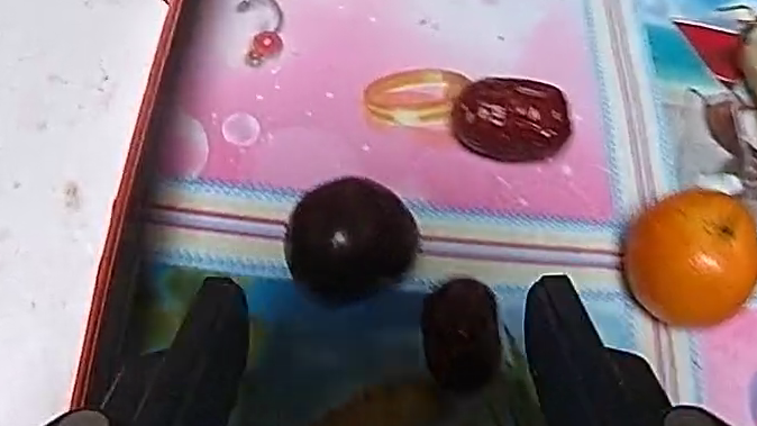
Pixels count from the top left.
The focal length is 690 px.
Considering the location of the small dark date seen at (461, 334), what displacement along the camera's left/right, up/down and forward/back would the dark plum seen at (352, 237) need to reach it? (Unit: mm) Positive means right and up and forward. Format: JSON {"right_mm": 24, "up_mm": -22, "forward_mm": 0}
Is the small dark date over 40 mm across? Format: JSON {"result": false}
